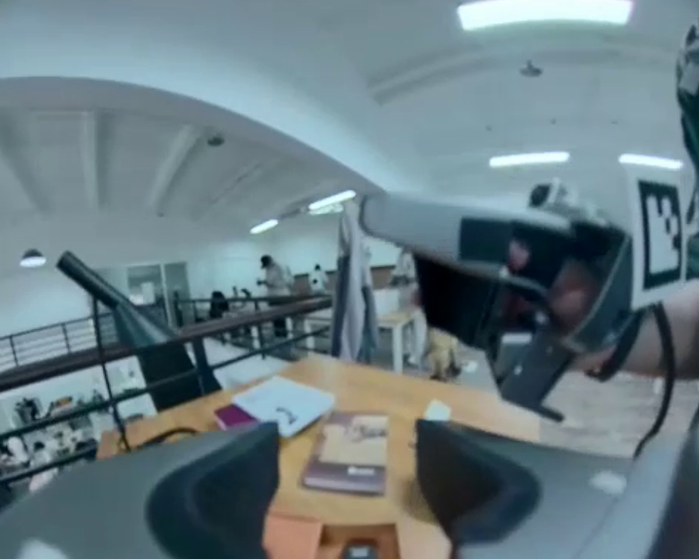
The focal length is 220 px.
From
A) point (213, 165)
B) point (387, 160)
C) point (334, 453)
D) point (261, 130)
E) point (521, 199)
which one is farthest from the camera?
point (521, 199)

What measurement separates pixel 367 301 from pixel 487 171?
14.912 feet

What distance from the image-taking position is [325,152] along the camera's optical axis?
5.466 feet

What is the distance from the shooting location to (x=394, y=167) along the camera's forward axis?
274.9 centimetres

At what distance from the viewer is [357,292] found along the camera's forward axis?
144.0 centimetres

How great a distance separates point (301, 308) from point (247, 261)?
5.64 meters

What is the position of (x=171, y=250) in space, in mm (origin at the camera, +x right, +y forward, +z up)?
(-4742, 5089, 936)

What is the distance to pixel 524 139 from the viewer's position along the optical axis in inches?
117.77

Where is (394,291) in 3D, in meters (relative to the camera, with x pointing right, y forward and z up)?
(0.514, 2.514, -0.129)

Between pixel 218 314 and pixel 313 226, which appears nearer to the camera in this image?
pixel 218 314

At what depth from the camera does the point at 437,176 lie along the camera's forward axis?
446.7 centimetres

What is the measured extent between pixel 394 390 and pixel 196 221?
22.601 feet

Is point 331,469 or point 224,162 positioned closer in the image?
point 331,469

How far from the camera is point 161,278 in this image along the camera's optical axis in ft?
16.81

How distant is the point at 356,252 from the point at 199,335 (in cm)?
102.4

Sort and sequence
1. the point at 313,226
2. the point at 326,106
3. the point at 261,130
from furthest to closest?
the point at 313,226, the point at 326,106, the point at 261,130

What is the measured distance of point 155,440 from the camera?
1.293 feet

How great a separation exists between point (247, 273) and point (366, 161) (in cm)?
533.8

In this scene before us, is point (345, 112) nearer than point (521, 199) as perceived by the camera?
Yes

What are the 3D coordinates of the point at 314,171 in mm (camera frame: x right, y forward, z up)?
(-624, 3965, 1997)

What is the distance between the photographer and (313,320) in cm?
221.8

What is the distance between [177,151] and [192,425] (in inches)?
159.14

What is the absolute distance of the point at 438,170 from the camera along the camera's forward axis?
4.26 m
